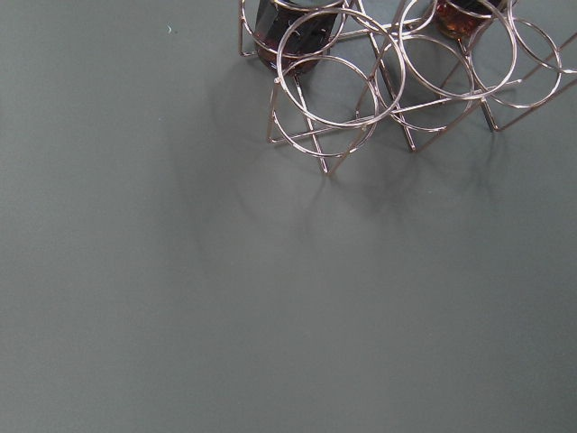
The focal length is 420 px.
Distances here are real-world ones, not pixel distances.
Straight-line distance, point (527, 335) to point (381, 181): 19.1 centimetres.
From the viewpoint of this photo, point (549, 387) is 37.1 centimetres away.
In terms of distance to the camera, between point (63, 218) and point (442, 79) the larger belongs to point (442, 79).
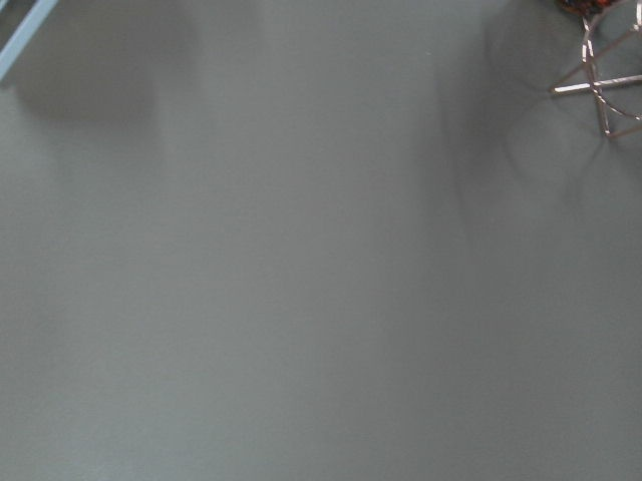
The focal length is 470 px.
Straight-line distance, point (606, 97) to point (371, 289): 24.3 centimetres.
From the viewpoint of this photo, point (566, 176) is 37.3 centimetres away.
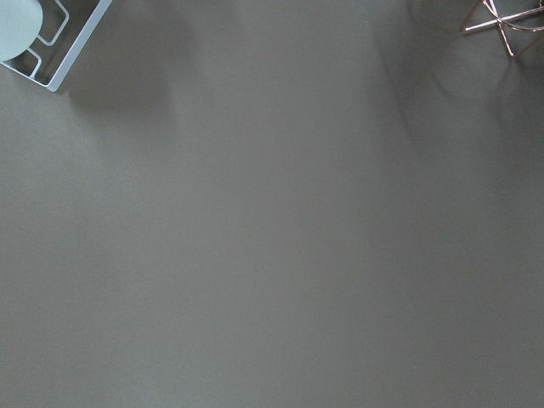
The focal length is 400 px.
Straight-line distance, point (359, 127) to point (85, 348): 36.1 centimetres.
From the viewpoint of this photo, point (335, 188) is 40.2 centimetres away.
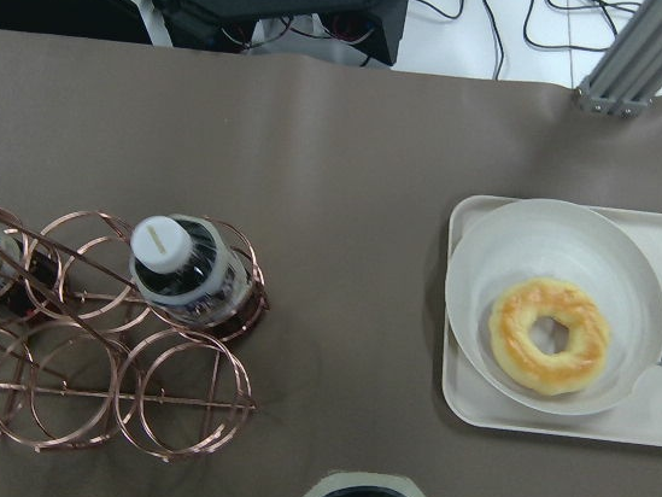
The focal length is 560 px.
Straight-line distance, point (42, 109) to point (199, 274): 38.0 centimetres.
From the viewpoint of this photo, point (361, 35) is 71.6 centimetres away.
